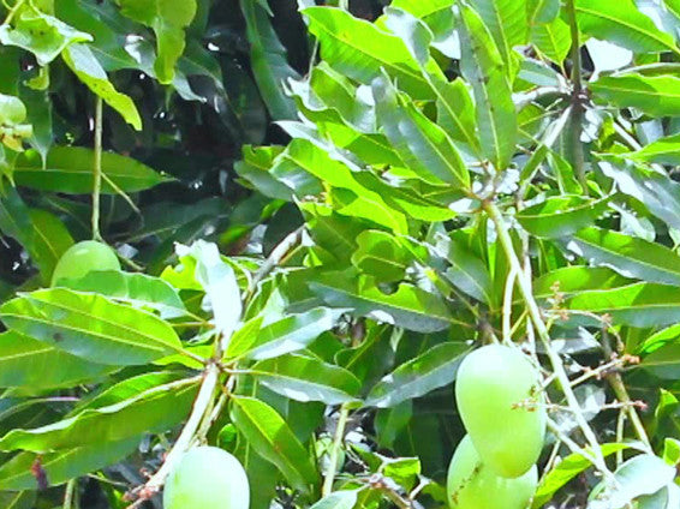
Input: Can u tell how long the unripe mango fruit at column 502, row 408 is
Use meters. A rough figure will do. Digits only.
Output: 0.1
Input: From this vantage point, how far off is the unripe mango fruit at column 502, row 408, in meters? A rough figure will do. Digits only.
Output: 1.8
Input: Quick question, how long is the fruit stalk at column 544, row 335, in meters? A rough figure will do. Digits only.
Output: 0.2
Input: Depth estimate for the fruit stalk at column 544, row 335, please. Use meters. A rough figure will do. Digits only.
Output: 1.9
